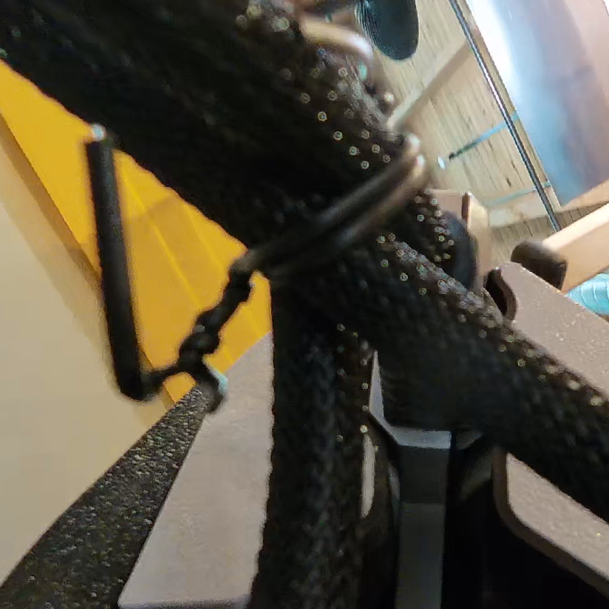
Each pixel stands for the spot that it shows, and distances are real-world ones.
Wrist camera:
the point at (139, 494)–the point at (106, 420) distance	251 millimetres
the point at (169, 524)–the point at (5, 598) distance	17 millimetres
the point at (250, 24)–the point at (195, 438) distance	59 millimetres
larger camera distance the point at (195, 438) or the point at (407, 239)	The point at (195, 438)
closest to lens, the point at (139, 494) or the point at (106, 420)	The point at (139, 494)
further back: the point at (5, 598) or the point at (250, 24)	The point at (5, 598)
